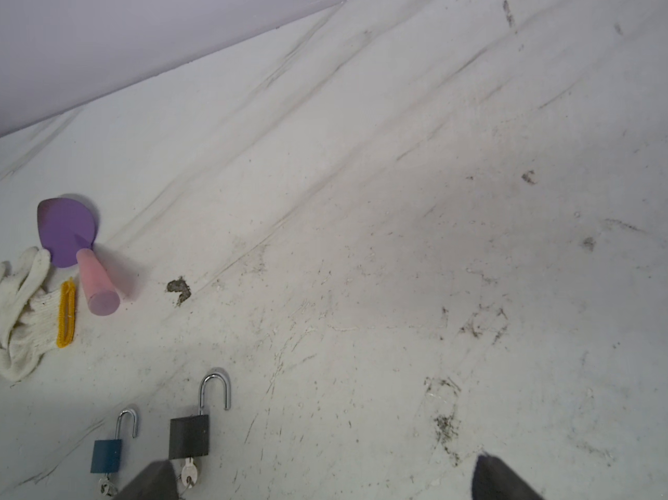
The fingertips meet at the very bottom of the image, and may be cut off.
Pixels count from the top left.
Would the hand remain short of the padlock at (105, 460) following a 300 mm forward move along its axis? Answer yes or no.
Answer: No
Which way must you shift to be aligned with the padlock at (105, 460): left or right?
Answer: left
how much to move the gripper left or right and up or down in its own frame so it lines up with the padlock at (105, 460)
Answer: Left: 178 mm / down: 176 mm
